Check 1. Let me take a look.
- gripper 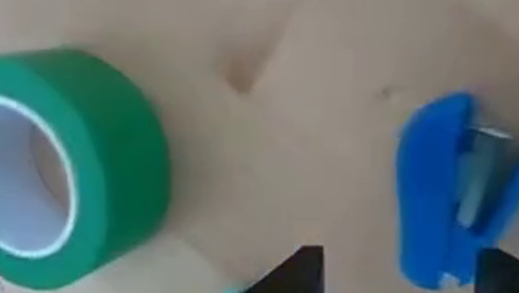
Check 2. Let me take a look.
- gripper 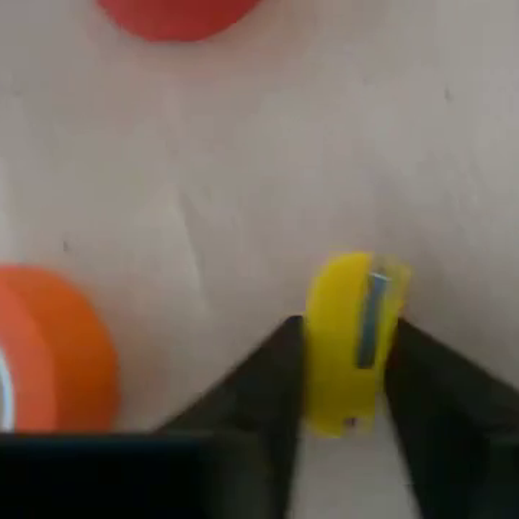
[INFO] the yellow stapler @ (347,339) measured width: 1.8 centimetres
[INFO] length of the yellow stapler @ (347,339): 4.0 centimetres
